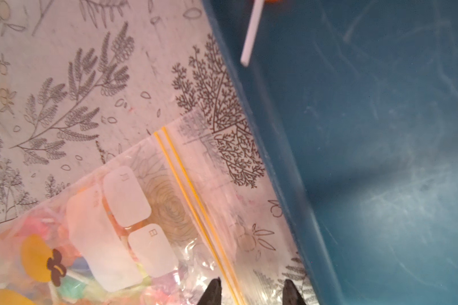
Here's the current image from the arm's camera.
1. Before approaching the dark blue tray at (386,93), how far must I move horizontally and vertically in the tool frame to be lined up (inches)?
The alignment correction needed for the dark blue tray at (386,93) in the gripper's own frame is 1.8 inches to the right and 3.2 inches up.
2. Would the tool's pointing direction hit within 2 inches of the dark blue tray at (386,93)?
Nope
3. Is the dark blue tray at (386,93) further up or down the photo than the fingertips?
The dark blue tray at (386,93) is further up in the photo.
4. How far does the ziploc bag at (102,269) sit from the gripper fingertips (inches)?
The fingertips are 3.9 inches from the ziploc bag at (102,269).
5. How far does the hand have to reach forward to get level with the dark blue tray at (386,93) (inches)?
Close to 0.4 inches.
